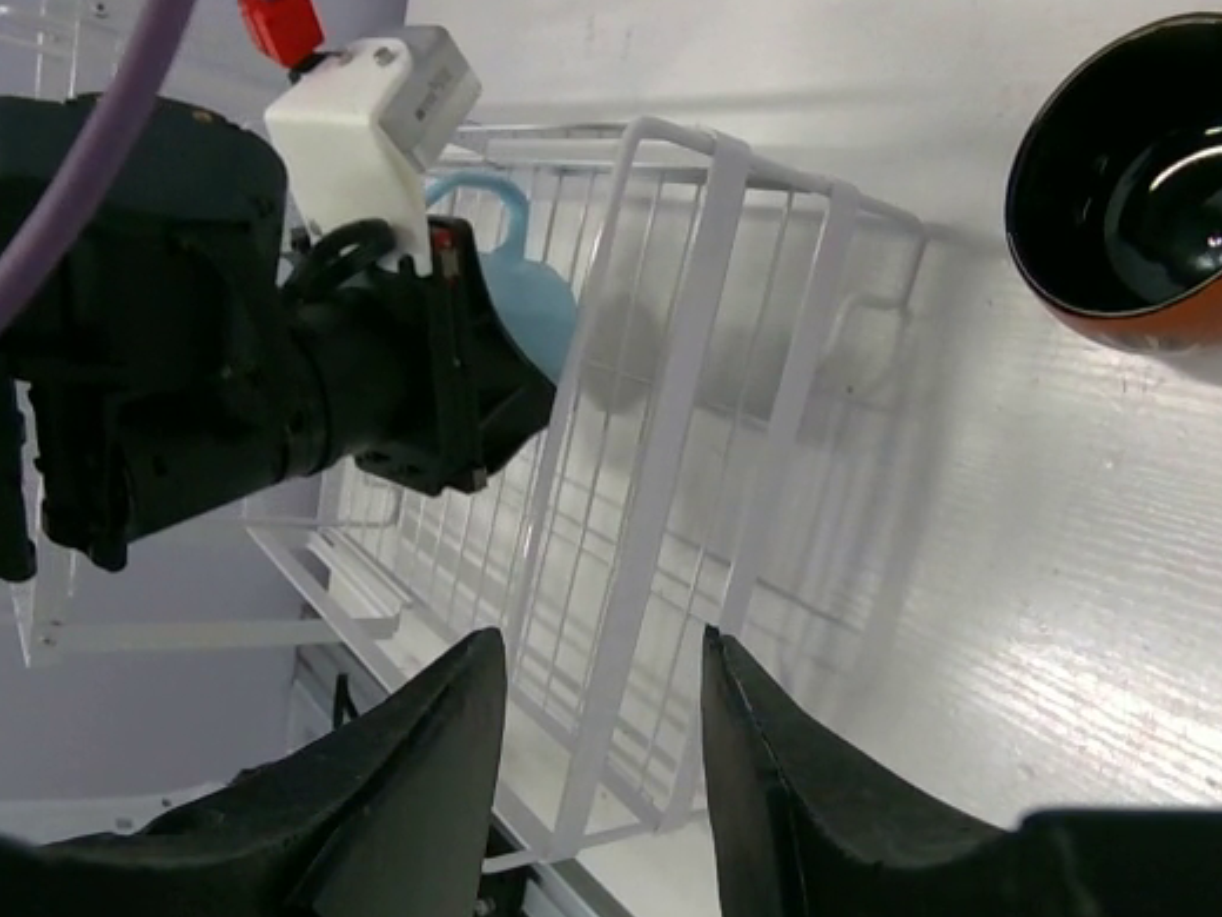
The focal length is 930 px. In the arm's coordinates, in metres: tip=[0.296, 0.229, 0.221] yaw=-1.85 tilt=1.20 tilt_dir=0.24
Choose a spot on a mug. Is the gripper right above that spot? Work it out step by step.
Mug: at (1185, 212)
Where the gripper would land: (1165, 627)
Error right in the image: about 0.018 m
Error up in the image: about 0.118 m
Image right, in the arm's axes = (cos(yaw), sin(yaw)) = (cos(-1.85), sin(-1.85)) = (-0.276, -0.961)
Image up, in the arm's axes = (-sin(yaw), cos(yaw)) = (0.961, -0.276)
Move = error right * image right + error up * image up = 0.018 * (-0.276, -0.961) + 0.118 * (0.961, -0.276) = (0.108, -0.050) m
Goal = tip + move = (0.296, 0.229) + (0.108, -0.050) = (0.404, 0.179) m
Distance to move = sqrt(0.108^2 + (-0.050)^2) = 0.119 m
Lined up (within 0.02 m)? 0.119 >= 0.02, so no
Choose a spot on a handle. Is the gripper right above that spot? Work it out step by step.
Handle: at (480, 184)
Where the gripper would land: (1165, 627)
Error right in the image: about -0.279 m
Error up in the image: about 0.213 m
Image right, in the arm's axes = (cos(yaw), sin(yaw)) = (cos(-1.85), sin(-1.85)) = (-0.276, -0.961)
Image up, in the arm's axes = (-sin(yaw), cos(yaw)) = (0.961, -0.276)
Move = error right * image right + error up * image up = -0.279 * (-0.276, -0.961) + 0.213 * (0.961, -0.276) = (0.282, 0.209) m
Goal = tip + move = (0.296, 0.229) + (0.282, 0.209) = (0.578, 0.438) m
Distance to move = sqrt(0.282^2 + 0.209^2) = 0.351 m
Lined up (within 0.02 m)? 0.351 >= 0.02, so no
